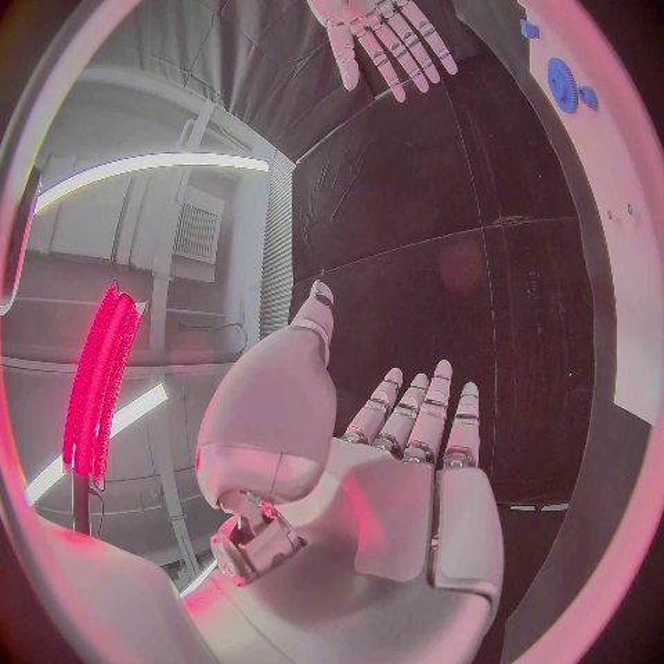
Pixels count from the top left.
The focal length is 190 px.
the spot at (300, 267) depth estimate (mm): 1096
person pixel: not in this picture
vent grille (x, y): (198, 228)
